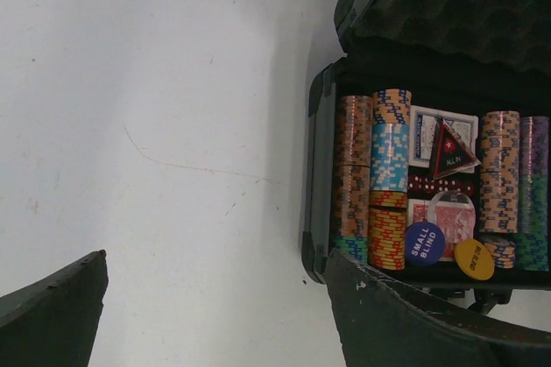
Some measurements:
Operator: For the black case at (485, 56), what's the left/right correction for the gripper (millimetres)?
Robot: right: 274
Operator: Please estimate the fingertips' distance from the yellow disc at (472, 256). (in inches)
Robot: 14.7
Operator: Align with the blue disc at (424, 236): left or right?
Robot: right
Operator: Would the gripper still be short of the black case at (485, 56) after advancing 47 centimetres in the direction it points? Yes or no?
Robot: no
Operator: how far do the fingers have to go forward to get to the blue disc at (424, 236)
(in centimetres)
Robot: 14.9
